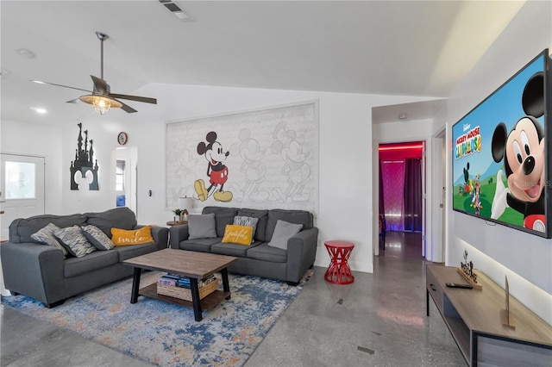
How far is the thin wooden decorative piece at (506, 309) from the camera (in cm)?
140.0
